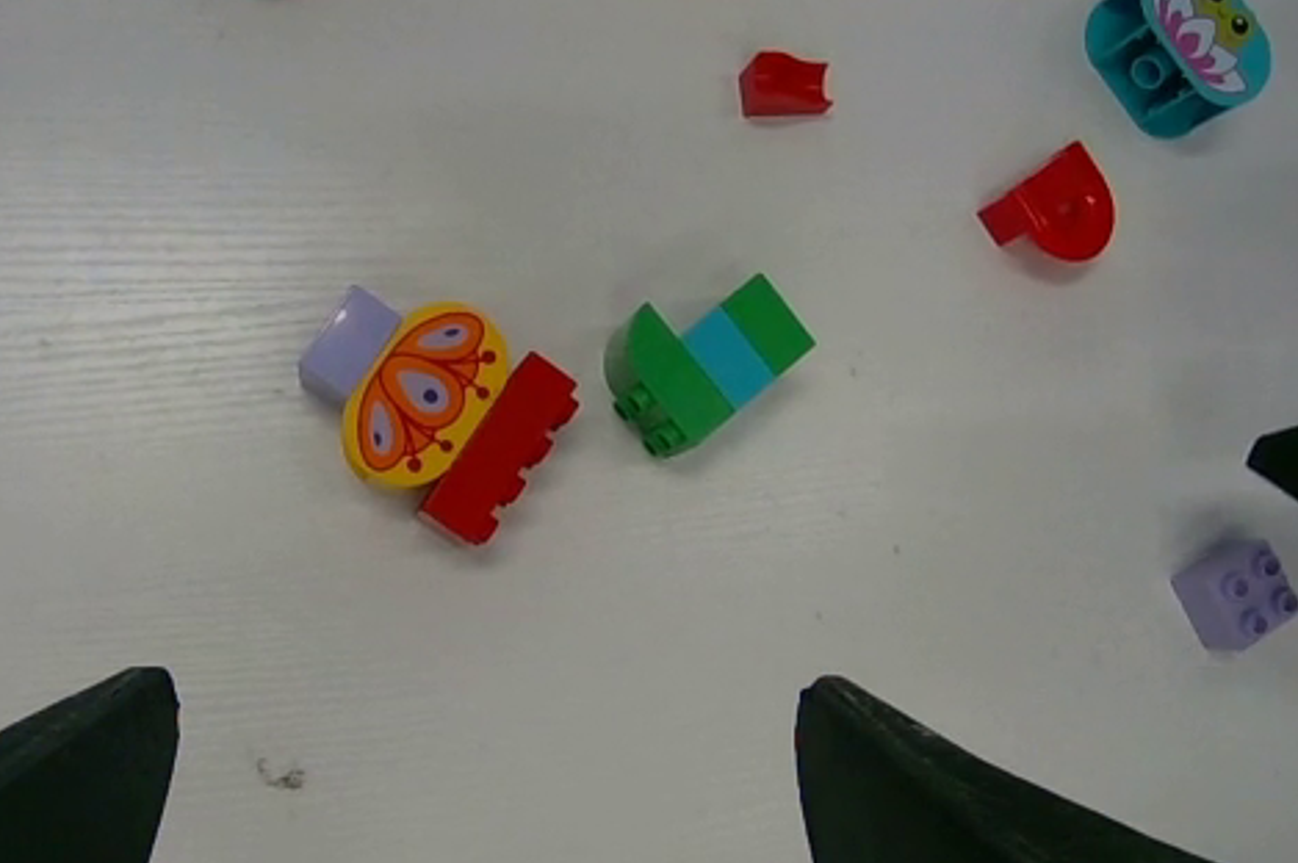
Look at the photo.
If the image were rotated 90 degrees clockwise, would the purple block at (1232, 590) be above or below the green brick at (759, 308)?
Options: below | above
below
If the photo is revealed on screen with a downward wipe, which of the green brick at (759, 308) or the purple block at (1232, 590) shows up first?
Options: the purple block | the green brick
the green brick
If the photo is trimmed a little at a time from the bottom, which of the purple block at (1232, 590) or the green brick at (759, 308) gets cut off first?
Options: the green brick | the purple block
the purple block
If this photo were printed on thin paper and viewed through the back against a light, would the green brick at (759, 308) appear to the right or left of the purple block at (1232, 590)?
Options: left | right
right
